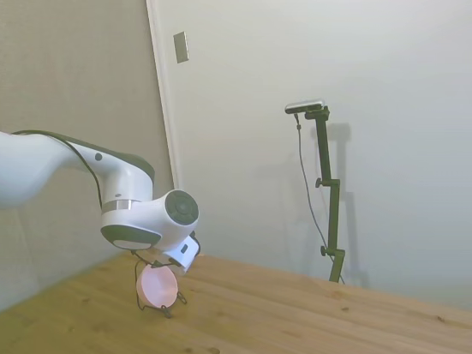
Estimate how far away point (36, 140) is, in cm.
50.1
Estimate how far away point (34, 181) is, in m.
0.471
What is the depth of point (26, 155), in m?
0.466
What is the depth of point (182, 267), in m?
0.730
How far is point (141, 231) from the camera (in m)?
0.601
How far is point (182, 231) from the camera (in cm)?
61.2
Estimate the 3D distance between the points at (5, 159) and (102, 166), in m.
0.191
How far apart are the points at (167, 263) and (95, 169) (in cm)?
29.5
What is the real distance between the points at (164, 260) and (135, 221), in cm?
22.0
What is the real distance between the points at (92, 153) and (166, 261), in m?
0.323
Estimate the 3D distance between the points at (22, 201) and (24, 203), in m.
0.013
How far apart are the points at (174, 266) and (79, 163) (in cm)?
33.1
